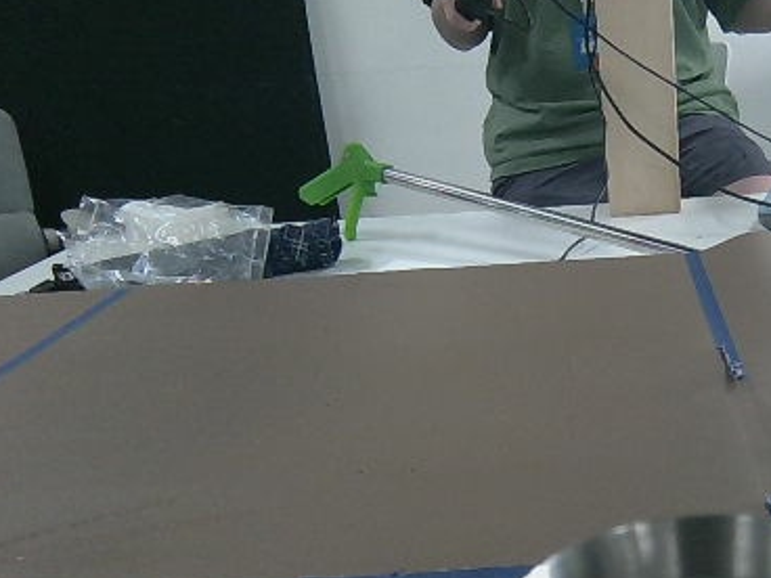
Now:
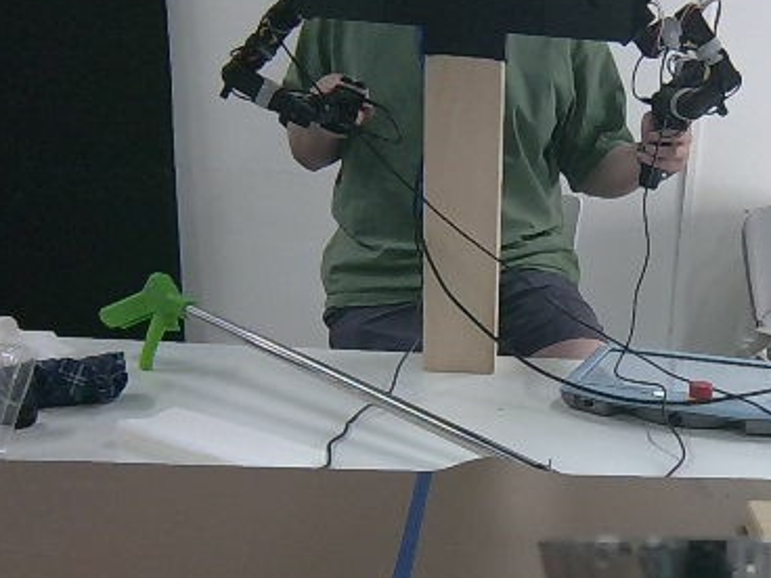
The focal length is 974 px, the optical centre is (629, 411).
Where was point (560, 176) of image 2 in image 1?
[708, 17]
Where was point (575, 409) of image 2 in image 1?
out of view
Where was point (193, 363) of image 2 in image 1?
[392, 231]
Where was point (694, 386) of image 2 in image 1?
out of view
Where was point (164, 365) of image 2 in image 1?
[366, 235]
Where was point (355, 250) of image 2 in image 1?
[517, 116]
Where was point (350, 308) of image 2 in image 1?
[519, 176]
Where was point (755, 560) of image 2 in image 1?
moved
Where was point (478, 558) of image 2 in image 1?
out of view
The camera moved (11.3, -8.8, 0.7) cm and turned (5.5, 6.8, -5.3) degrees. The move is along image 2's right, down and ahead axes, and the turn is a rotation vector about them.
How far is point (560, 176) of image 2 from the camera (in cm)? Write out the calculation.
In image 1: (708, 17)
Lens distortion: small
With the camera's turn undone = (708, 17) rotated by (-5.5, -6.8, 5.3) degrees = (622, 127)
Disparity in x = 622 - 560 = 62 px
Pixels from centre = 622 - 629 = -7 px
Depth = (focal length * move right - pixels from centre * move ahead) / disparity = (974 * 11.3 - (-7) * 0.7) / 62 = (11006.2 - (-4.9)) / 62 = 11011.1 / 62 = 177.6 cm
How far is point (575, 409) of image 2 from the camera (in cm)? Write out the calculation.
In image 1: out of view, so can't triangulate
Depth ≈ 117.1 cm
